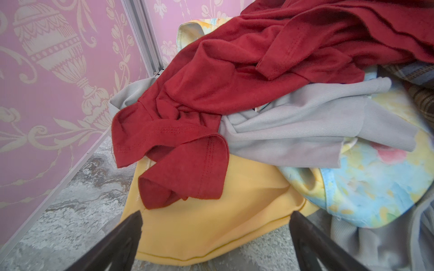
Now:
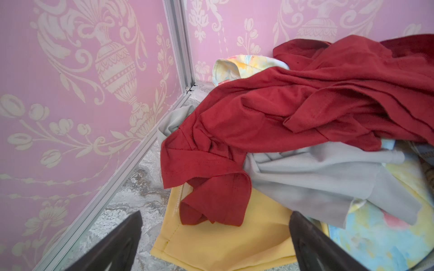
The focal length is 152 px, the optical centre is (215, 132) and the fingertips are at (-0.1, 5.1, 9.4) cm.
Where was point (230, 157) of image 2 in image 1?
[202, 124]
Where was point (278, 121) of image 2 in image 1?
[251, 73]
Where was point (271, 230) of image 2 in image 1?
[255, 195]
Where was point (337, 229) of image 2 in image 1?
[332, 171]
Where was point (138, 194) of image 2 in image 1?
[92, 186]
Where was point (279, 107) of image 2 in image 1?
[249, 52]
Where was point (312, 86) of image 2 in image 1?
[283, 24]
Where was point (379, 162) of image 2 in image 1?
[365, 94]
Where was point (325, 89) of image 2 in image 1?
[297, 17]
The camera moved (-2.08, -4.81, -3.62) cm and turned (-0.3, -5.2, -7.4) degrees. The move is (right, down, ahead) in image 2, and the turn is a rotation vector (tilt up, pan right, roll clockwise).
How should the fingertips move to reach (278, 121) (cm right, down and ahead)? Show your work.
Match in image 1: (251, 73)
Lens distortion: small
Corrected for the turn = (251, 73) rotated by (0.3, 5.2, 7.4) degrees = (274, 77)
Parallax in y = 77 − 121 = -44 px
Pixels from centre = 77 − 132 = -55 px
Depth = (focal length × move down − pixels from centre × move ahead) / parallax = (152 × (-4.81) − (-55) × (-3.62)) / (-44) = (-731.12 − 199.1) / (-44) = -930.22 / (-44) = 21.1 cm
Right of the camera = (x − centre x) × depth / focal length = (278 − 215) × 21.1 / 152 = 8.7 cm
Down from the camera = (y − centre y) × depth / focal length = (121 − 132) × 21.1 / 152 = -1.5 cm
Offset = (right, down, depth) − fingertips = (8.7, -1.5, 21.1) − (-0.1, 5.1, 9.4) = (8.8, -6.6, 11.7) cm
Is that point where the fingertips would close? no
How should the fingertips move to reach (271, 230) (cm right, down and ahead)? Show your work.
Match in image 1: (255, 195)
Lens distortion: small, but non-square pixels can throw off triangulation
Depth by eye ≈ 19.3 cm
Right of the camera ≈ 7.0 cm
Down from the camera ≈ 11.5 cm
Offset = (right, down, depth) − fingertips = (7.0, 11.5, 19.3) − (-0.1, 5.1, 9.4) = (7.1, 6.4, 9.9) cm
Is that point where the fingertips would close? no
